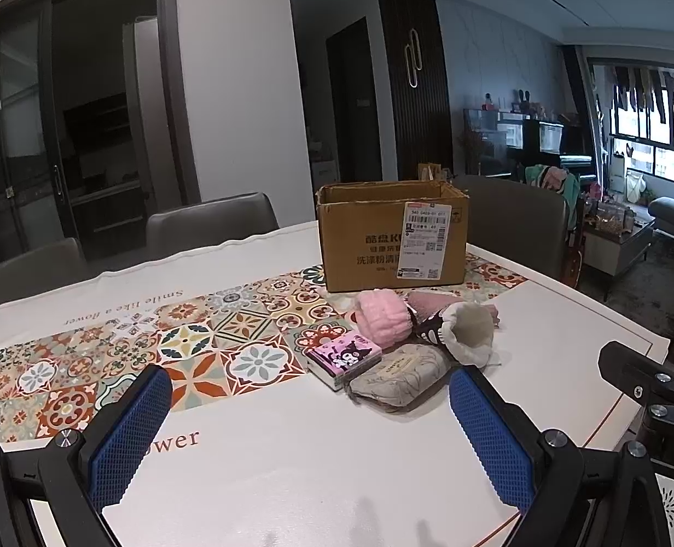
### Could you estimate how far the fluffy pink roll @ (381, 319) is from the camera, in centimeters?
38.7 cm

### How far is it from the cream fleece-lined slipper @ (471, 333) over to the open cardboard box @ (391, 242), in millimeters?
208 mm

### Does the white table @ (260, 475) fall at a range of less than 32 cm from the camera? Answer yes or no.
Yes

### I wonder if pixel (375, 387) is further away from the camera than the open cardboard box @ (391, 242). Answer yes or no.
No

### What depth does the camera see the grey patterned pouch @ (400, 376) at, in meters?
0.313 m

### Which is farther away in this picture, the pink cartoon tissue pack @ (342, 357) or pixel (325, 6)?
Pixel (325, 6)

